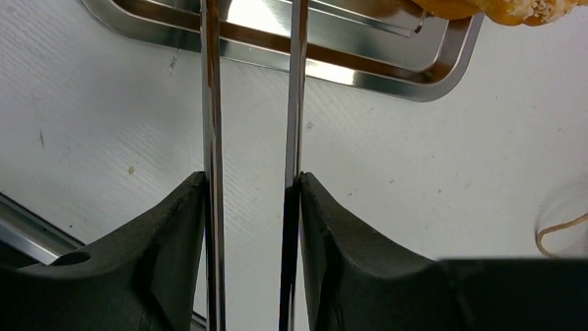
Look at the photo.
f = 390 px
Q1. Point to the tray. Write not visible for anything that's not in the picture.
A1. 253,50

